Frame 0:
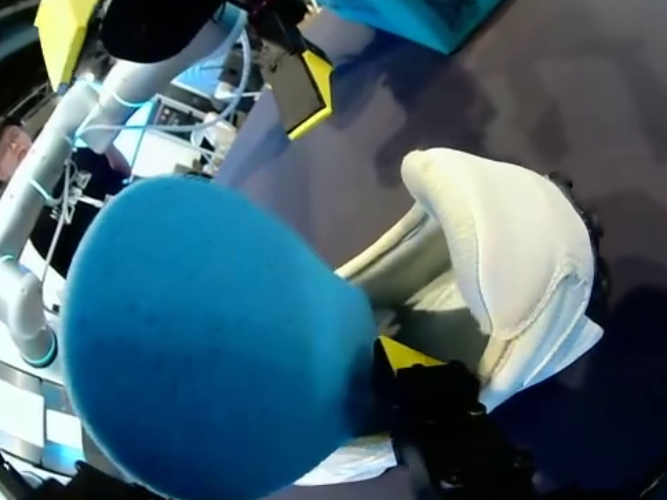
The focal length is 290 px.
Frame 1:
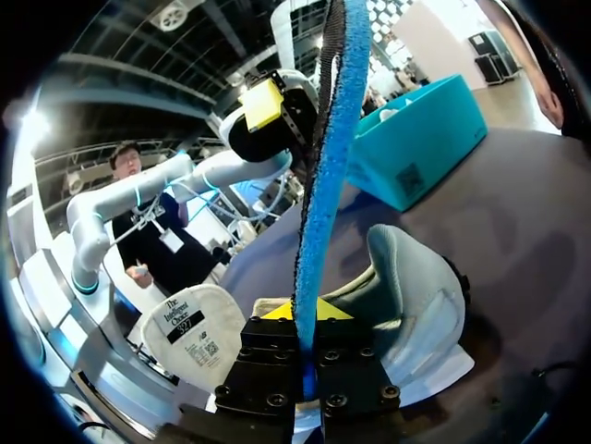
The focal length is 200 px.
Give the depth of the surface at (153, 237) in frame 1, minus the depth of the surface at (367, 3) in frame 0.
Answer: 21.6 inches
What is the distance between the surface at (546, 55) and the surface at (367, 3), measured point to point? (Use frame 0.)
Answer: 7.5 inches
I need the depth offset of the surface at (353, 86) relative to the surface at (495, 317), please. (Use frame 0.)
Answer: 10.5 inches
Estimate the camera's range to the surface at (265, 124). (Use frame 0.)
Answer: 23.4 inches
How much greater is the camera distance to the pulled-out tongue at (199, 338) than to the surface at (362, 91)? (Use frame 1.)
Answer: 2.3 inches
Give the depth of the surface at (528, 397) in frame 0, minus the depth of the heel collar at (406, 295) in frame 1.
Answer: 1.3 inches
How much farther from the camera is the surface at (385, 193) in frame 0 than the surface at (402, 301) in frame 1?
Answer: 6.2 inches
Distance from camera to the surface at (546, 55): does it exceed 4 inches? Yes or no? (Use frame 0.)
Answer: Yes
